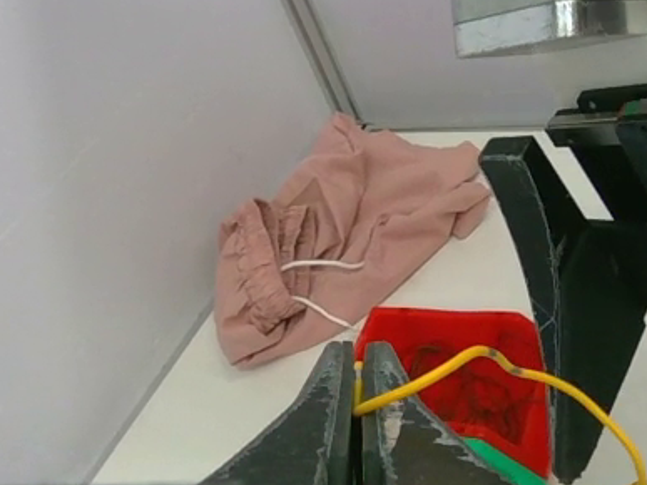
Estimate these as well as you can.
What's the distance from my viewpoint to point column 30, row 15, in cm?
~71.8 centimeters
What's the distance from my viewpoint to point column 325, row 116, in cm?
~109.2 centimeters
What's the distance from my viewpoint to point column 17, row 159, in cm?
~71.2 centimeters
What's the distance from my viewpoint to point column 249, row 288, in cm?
~76.4 centimeters
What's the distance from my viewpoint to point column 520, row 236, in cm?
~24.9 centimeters
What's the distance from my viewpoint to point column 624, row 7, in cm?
~18.0 centimeters
